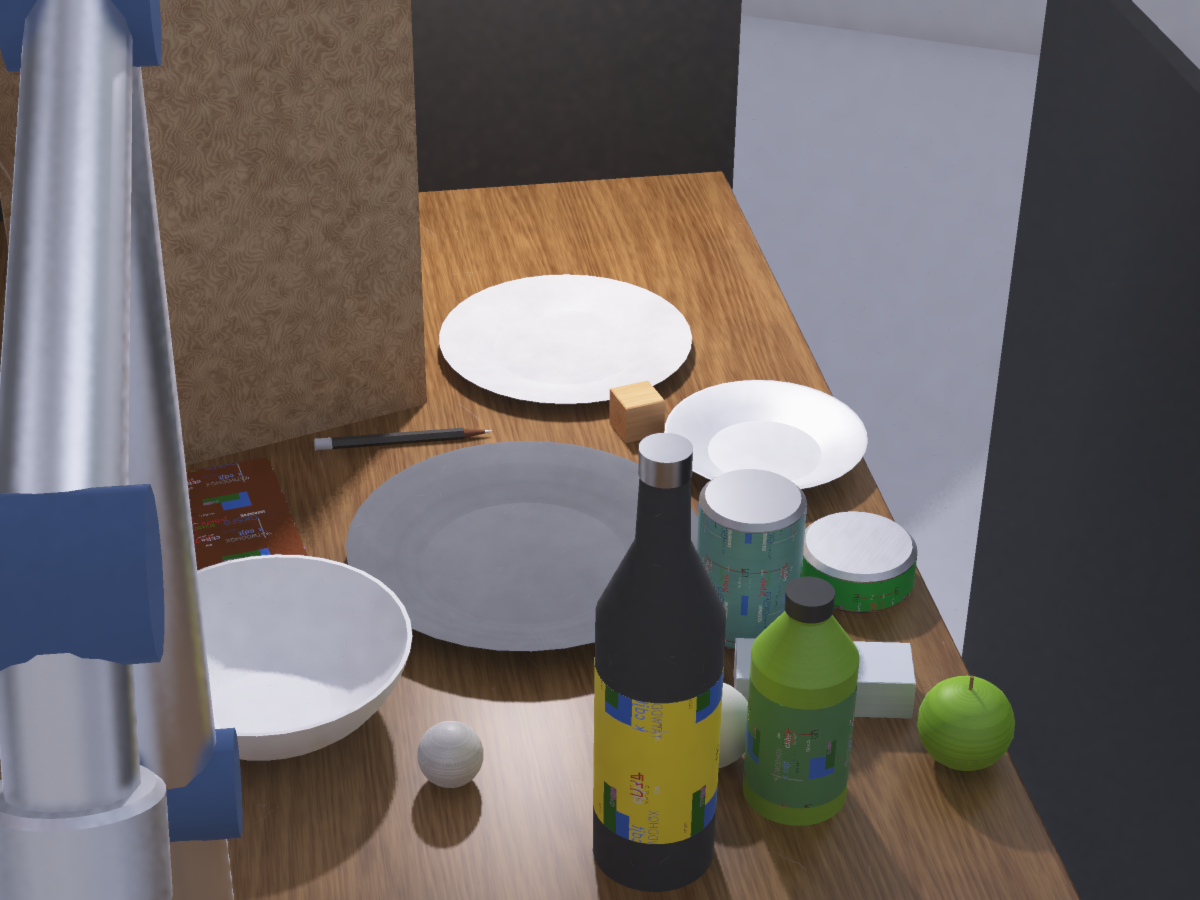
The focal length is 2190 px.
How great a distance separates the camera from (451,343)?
1854mm

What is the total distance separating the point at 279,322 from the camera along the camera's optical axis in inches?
66.64

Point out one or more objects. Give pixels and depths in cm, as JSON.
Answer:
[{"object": "bottle", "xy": [658, 690], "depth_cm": 124.9}, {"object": "cube", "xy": [636, 411], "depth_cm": 173.8}]

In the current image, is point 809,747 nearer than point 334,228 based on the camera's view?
Yes

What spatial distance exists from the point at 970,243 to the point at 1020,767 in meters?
1.273

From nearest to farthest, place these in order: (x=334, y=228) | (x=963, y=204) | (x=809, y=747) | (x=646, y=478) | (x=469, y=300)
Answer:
1. (x=646, y=478)
2. (x=809, y=747)
3. (x=334, y=228)
4. (x=469, y=300)
5. (x=963, y=204)

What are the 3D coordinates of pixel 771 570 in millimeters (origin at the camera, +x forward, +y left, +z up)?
(1492, -117, -82)

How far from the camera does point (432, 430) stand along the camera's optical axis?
174.9 centimetres

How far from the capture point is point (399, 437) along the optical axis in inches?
68.61

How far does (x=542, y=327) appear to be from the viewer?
1896 mm

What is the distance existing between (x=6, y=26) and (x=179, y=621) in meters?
0.312

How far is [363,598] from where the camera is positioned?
150.6 centimetres

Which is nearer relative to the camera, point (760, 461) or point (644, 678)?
point (644, 678)

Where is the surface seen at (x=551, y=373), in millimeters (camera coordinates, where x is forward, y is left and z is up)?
(1833, 41, 64)

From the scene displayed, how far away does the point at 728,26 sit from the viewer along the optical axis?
2.077 m

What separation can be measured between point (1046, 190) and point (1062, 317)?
12.9cm

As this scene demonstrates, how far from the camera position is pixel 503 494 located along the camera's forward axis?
5.509 feet

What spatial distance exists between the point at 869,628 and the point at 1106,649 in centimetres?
65.7
